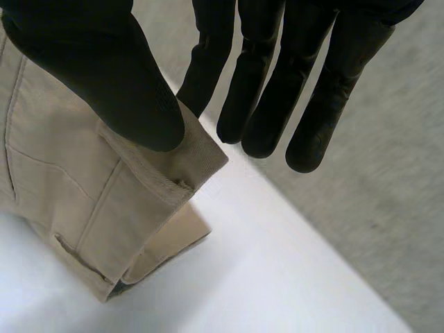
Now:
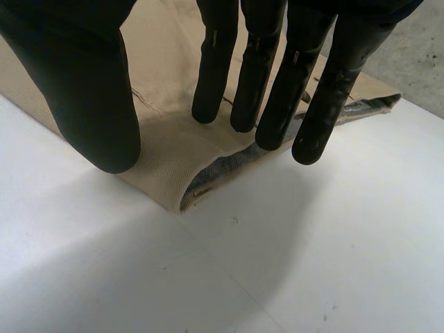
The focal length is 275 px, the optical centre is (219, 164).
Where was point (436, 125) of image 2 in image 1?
[286, 222]
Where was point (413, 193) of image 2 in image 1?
[221, 287]
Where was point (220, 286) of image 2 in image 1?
out of view
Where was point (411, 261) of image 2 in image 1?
out of view
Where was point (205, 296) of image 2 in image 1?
out of view
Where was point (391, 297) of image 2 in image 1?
out of view
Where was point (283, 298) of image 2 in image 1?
out of view
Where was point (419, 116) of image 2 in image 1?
[277, 213]
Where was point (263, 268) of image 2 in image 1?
out of view
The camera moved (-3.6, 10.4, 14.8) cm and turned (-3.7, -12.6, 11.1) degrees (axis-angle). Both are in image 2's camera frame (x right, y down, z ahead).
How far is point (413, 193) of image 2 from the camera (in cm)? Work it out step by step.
Same point in image 1: (221, 287)
Lens distortion: small
Without the rotation = (221, 287) rotated by (3.7, 12.6, -11.1) degrees = (304, 262)
Parallax in x = 304 − 413 = -109 px
Pixels from centre = 304 − 219 = 85 px
Depth = (focal length × move right − pixels from centre × move ahead) / parallax = (275 × (-3.6) − 85 × 14.8) / (-109) = (-990 − 1258) / (-109) = -2248 / (-109) = 20.6 cm
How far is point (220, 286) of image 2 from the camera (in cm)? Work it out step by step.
Same point in image 1: out of view, so can't triangulate
Depth by eye ≈ 9.7 cm
